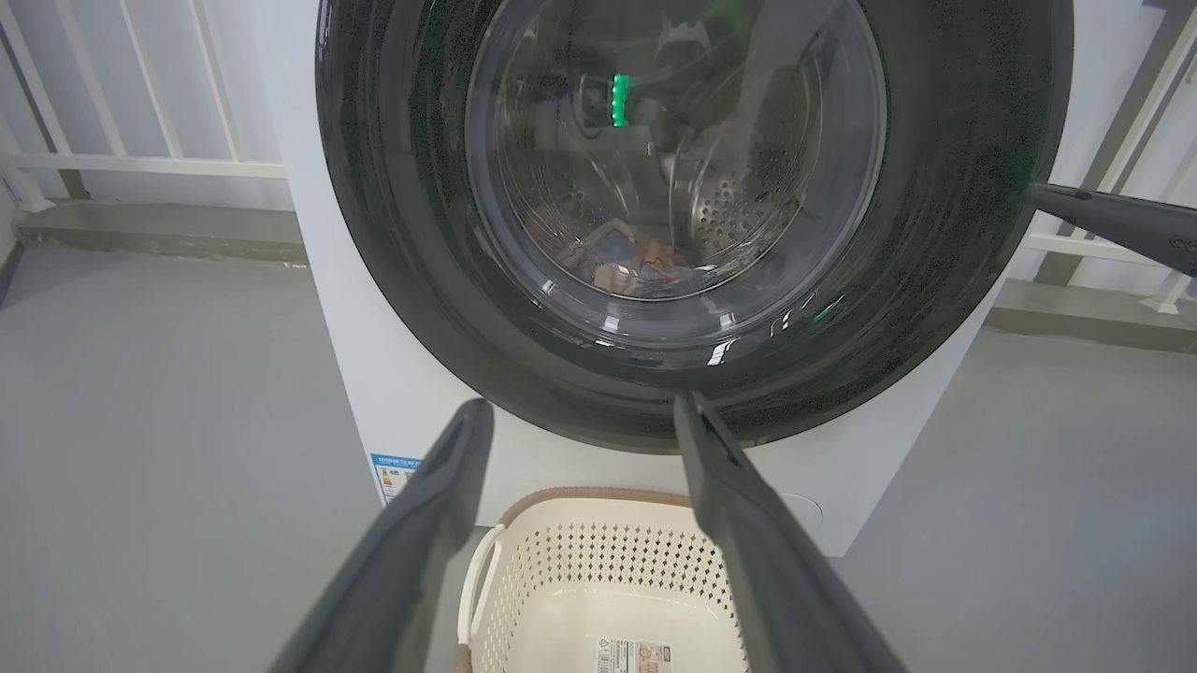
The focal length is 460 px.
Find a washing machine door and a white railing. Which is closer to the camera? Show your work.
Washing machine door: at (393, 233), depth ≈ 32.5 cm
White railing: at (140, 168), depth ≈ 111.9 cm
Compare the depths: 32.5 < 111.9
Closer: washing machine door
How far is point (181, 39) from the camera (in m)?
0.946
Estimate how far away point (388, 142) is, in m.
0.300
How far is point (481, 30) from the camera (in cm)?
28.6
